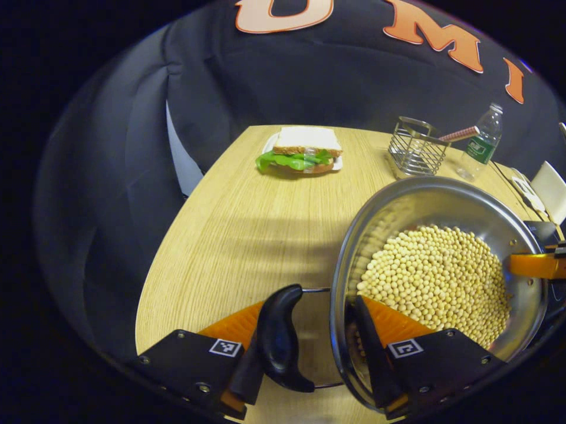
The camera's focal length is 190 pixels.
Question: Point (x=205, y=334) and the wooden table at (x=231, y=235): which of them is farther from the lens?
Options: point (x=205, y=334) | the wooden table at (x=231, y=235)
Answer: the wooden table at (x=231, y=235)

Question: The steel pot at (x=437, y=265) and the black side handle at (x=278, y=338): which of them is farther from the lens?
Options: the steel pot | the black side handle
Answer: the steel pot

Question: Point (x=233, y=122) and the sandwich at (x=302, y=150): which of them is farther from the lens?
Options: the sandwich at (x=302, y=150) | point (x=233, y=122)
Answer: point (x=233, y=122)

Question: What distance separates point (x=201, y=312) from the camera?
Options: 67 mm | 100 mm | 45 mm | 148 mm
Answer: 148 mm

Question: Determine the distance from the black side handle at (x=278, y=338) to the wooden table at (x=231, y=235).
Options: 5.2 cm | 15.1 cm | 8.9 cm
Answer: 15.1 cm

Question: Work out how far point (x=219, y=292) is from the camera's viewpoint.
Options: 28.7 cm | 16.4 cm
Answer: 16.4 cm

